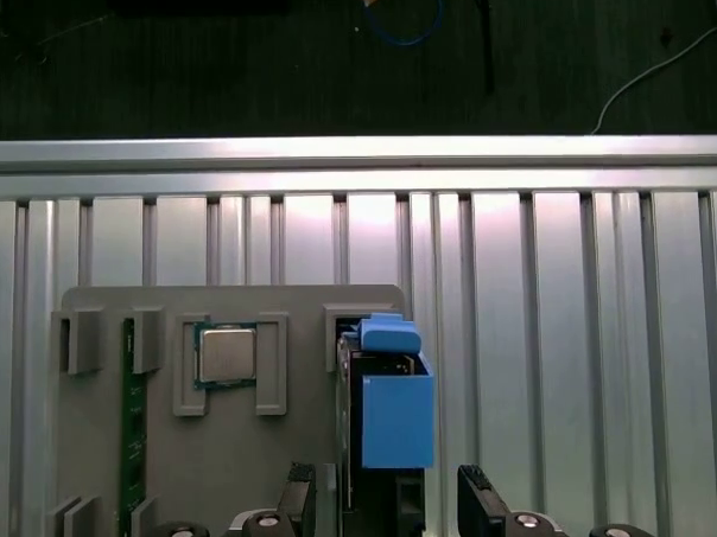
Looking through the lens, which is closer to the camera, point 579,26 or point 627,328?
point 627,328

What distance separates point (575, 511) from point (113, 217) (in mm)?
335

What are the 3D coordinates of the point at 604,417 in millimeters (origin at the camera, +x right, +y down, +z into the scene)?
(152, 93, 286)

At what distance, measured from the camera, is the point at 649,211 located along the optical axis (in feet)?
0.996

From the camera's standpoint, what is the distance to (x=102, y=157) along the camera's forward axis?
11.31 inches

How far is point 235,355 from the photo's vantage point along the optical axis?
10.48 inches

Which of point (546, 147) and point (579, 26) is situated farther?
point (579, 26)

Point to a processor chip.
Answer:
[227, 356]

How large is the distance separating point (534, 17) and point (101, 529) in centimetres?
133.1

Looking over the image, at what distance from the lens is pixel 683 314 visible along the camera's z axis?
0.295 m

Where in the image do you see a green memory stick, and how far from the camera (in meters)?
(128, 429), 0.249 meters

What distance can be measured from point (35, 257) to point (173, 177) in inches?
3.82

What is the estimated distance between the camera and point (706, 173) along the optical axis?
0.303 meters

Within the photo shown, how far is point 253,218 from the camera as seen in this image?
0.289 metres

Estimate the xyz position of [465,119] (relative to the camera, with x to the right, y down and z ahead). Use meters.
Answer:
(0.258, -0.359, 1.134)

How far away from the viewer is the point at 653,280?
298 millimetres

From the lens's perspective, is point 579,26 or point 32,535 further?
point 579,26

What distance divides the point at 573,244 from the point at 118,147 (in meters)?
0.291

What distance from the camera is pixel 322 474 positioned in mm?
272
